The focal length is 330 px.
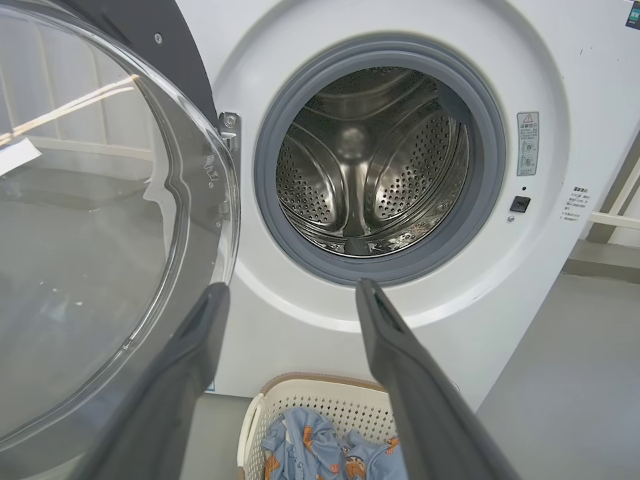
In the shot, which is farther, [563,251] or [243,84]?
[563,251]

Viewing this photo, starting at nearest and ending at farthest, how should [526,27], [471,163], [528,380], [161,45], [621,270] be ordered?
[161,45] < [526,27] < [471,163] < [528,380] < [621,270]

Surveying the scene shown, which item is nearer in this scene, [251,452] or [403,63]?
[403,63]

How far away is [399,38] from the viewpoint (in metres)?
0.349

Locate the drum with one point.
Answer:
[370,173]

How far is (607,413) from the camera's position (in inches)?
28.61

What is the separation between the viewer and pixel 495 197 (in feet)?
1.447

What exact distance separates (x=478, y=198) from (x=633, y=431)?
0.672 m

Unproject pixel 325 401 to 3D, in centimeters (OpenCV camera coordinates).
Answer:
(0.8, 26.7, 56.0)

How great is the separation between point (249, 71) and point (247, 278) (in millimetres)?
271

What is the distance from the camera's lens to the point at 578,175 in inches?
16.16

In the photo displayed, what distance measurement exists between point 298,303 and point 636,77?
49.1cm

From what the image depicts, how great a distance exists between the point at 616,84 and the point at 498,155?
134mm

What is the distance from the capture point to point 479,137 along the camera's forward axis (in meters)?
0.403

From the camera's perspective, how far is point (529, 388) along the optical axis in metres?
0.763

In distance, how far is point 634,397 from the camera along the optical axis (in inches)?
30.53

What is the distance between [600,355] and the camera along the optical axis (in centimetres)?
88.8

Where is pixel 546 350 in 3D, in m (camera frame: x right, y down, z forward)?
(0.576, 0.282, 0.880)
